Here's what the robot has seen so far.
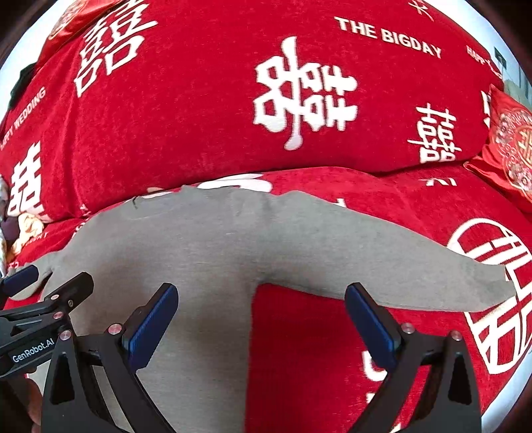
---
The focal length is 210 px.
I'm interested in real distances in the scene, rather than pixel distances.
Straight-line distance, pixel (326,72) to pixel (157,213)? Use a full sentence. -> The Euclidean distance from pixel (326,72) to pixel (157,213) measures 0.388 m.
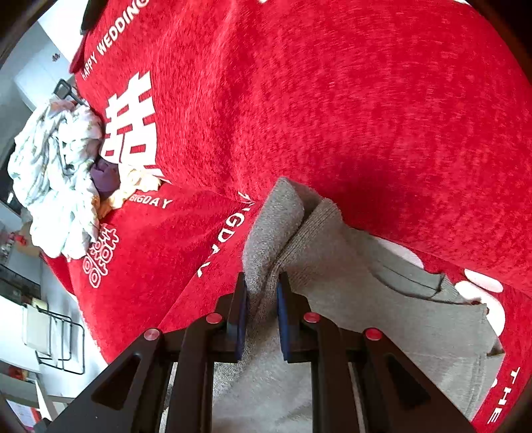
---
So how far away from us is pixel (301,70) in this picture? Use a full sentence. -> The camera sees pixel (301,70) at a depth of 0.130 m.
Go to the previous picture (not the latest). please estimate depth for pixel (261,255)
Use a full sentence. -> Seen from the camera, pixel (261,255) lies at a depth of 0.215 m.
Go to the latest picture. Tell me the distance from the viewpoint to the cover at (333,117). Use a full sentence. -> The estimated depth of the cover at (333,117) from the camera is 0.144 m.
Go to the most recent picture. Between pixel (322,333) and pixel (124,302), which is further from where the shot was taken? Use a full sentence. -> Ranking pixel (124,302) and pixel (322,333) by depth, the farther comes out as pixel (124,302).
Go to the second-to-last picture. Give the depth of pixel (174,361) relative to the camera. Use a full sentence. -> The distance between the lens and pixel (174,361) is 0.138 m.
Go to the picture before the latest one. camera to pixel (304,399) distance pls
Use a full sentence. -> The camera sees pixel (304,399) at a depth of 0.112 m.
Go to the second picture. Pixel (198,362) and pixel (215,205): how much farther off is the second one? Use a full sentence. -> Taking pixel (198,362) as the reference, pixel (215,205) is farther away by 0.360 m.
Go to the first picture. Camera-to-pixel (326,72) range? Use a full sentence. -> The distance between the lens and pixel (326,72) is 0.272 m.
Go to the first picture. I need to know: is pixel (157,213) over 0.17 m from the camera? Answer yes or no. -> yes
